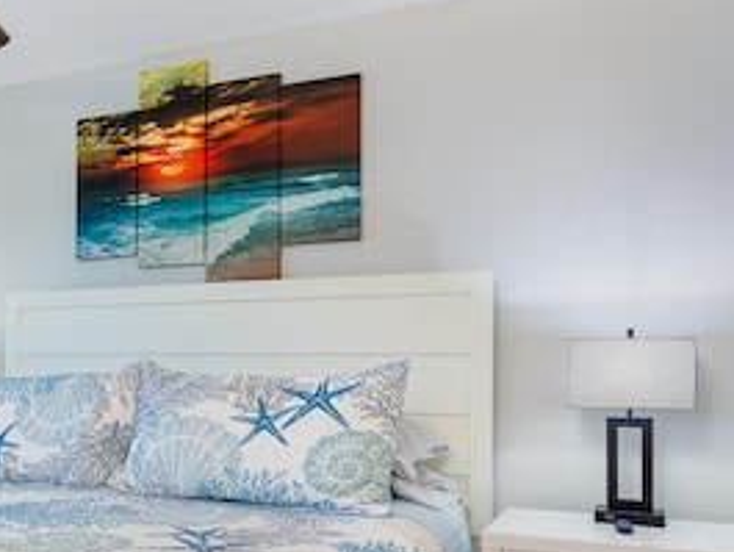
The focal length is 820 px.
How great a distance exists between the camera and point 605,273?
2842 millimetres

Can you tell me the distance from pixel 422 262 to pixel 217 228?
0.79 m

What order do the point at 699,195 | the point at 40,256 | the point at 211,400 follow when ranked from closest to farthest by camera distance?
1. the point at 211,400
2. the point at 699,195
3. the point at 40,256

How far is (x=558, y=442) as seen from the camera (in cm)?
280

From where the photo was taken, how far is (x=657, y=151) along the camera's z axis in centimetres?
286

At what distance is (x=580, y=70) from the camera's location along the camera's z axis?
2962 millimetres

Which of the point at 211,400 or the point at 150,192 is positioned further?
the point at 150,192

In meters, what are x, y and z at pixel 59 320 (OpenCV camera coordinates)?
(-1.29, 0.18, 3.28)

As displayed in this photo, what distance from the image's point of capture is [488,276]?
285cm

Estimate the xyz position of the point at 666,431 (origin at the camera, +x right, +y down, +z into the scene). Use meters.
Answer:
(0.86, 0.48, 2.75)

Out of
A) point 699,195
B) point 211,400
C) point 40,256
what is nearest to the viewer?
point 211,400

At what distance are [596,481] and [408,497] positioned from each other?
2.07 feet

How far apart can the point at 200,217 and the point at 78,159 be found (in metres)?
0.67

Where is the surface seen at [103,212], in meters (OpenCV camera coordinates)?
(-1.10, -0.27, 3.35)

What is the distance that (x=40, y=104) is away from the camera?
354 centimetres

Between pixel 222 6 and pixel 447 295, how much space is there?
1299mm

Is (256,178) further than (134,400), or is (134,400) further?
(256,178)

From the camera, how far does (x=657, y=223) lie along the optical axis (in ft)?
9.30

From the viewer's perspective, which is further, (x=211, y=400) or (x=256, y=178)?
(x=256, y=178)

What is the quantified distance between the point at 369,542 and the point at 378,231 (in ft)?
4.63

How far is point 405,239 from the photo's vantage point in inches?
119

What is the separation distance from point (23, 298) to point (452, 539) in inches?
81.8

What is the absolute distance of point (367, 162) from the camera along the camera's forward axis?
3.10 meters
